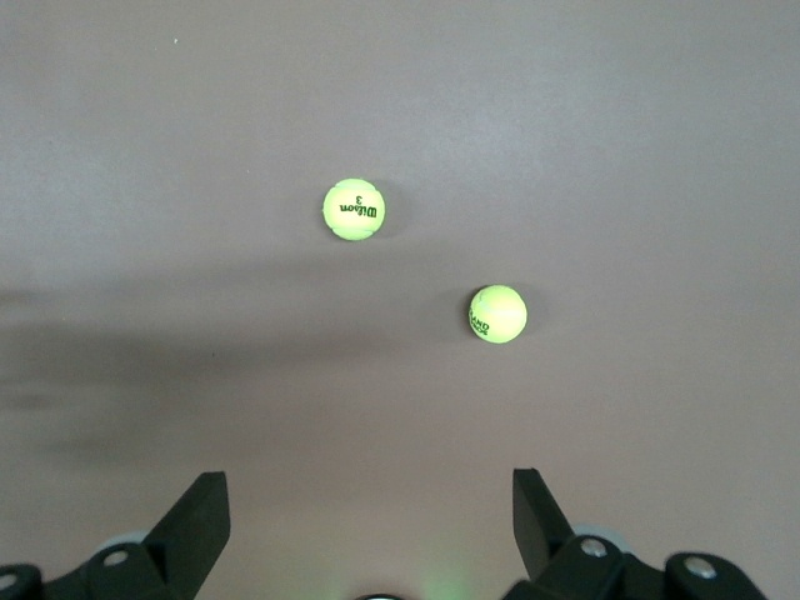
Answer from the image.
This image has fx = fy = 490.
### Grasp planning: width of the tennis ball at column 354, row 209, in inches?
2.5

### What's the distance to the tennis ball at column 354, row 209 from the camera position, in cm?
51.8

